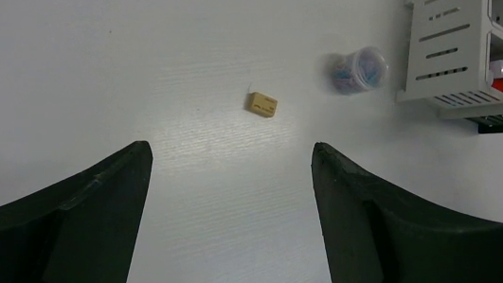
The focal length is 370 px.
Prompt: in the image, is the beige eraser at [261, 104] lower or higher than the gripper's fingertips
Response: higher

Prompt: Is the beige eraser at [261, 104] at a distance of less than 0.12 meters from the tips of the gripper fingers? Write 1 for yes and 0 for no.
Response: 0

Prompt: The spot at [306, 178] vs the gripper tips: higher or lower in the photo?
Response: lower

